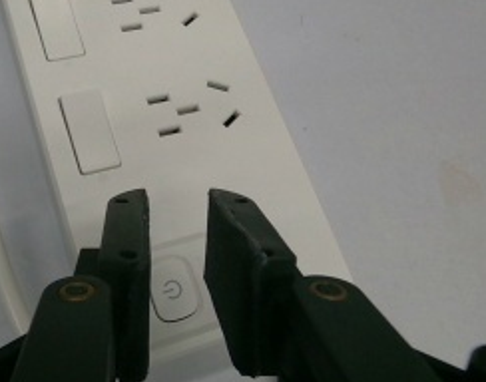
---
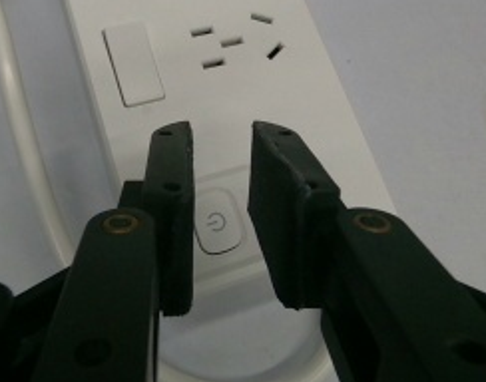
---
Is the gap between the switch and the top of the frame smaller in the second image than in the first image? yes
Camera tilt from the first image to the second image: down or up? down
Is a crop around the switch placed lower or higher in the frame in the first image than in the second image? lower
